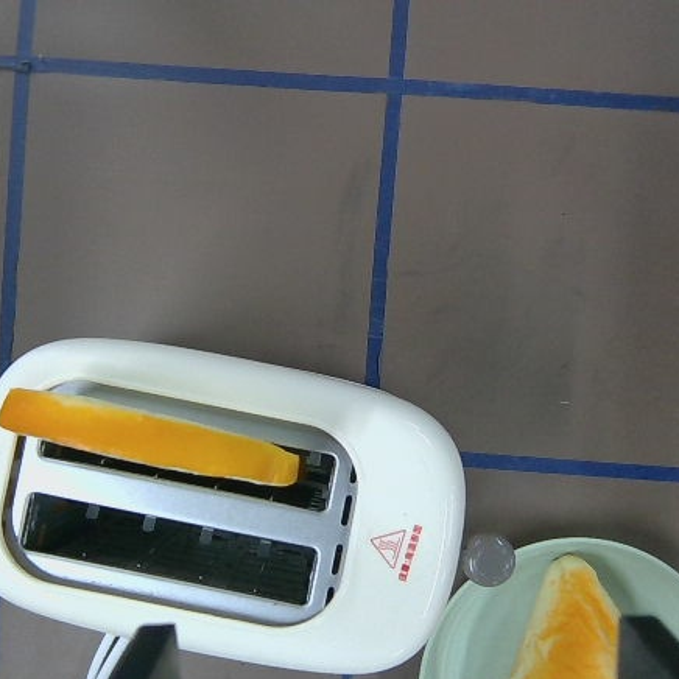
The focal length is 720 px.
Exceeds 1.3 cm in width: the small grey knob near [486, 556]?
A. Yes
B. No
A. Yes
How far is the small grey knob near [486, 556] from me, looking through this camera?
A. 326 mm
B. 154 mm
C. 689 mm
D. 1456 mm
A. 326 mm
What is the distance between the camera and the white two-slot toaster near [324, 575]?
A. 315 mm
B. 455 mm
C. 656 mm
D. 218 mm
A. 315 mm
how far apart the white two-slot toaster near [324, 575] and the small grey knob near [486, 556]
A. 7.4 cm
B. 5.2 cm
A. 7.4 cm
